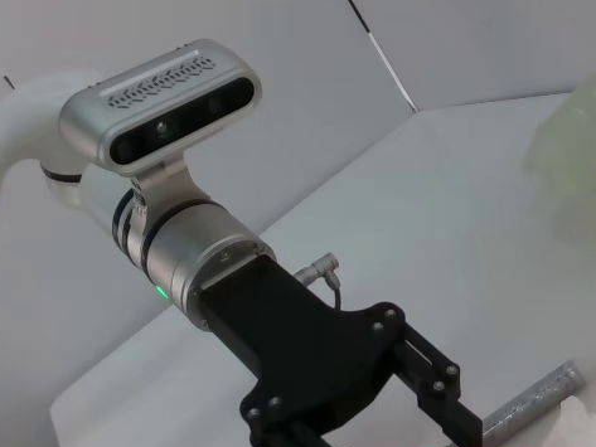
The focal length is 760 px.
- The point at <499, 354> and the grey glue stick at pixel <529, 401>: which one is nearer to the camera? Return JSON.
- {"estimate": "grey glue stick at pixel <529, 401>"}
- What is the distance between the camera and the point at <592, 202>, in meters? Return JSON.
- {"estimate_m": 0.477}
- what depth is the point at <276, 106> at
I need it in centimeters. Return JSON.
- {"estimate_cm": 97.4}
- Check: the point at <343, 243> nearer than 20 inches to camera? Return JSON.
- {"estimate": false}
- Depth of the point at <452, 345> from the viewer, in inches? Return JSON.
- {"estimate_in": 19.7}
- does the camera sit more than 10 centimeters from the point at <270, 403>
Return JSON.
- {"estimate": true}
